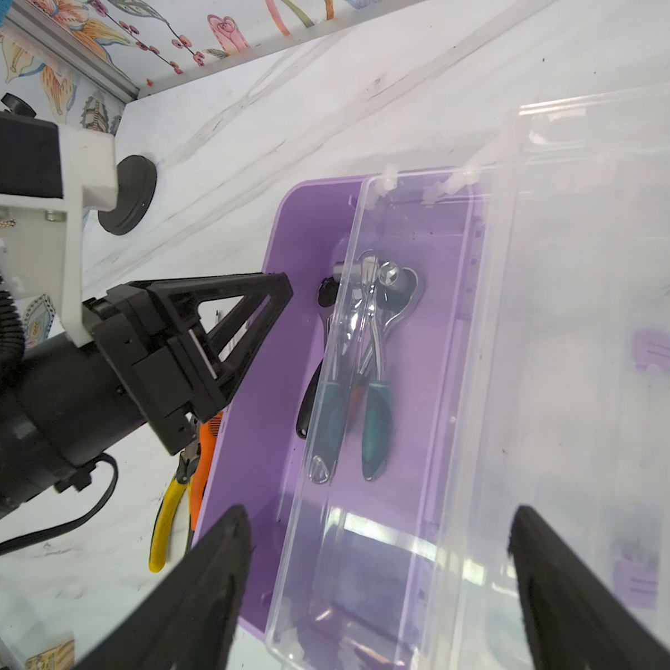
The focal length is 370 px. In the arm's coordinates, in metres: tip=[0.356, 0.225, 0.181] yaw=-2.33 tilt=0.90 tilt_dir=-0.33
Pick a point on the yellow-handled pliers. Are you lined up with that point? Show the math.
Yellow-handled pliers: pixel (181, 473)
Going straight down, the gripper lands at: (497, 483)
Gap right in the image: about -0.281 m
Gap up in the image: about 0.002 m
Image right, in the arm's axes = (cos(yaw), sin(yaw)) = (cos(-2.33), sin(-2.33)) = (-0.688, -0.725)
Image up, in the arm's axes = (-sin(yaw), cos(yaw)) = (0.725, -0.688)
Move = gap right * image right + gap up * image up = -0.281 * (-0.688, -0.725) + 0.002 * (0.725, -0.688) = (0.195, 0.202) m
New position = tip + move = (0.356, 0.225) + (0.195, 0.202) = (0.551, 0.427) m
Length of the move = sqrt(0.195^2 + 0.202^2) = 0.281 m
Lined up (within 0.02 m)? 0.281 >= 0.02, so no
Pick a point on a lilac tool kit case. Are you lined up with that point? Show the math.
Lilac tool kit case: pixel (616, 336)
Going straight down, the gripper lands at: (497, 483)
Gap right in the image: about 0.078 m
Gap up in the image: about 0.079 m
Image right, in the arm's axes = (cos(yaw), sin(yaw)) = (cos(-2.33), sin(-2.33)) = (-0.688, -0.725)
Image up, in the arm's axes = (-sin(yaw), cos(yaw)) = (0.725, -0.688)
Move = gap right * image right + gap up * image up = 0.078 * (-0.688, -0.725) + 0.079 * (0.725, -0.688) = (0.004, -0.111) m
New position = tip + move = (0.356, 0.225) + (0.004, -0.111) = (0.360, 0.114) m
Length of the move = sqrt(0.004^2 + (-0.111)^2) = 0.111 m
Lined up (within 0.02 m)? 0.111 >= 0.02, so no
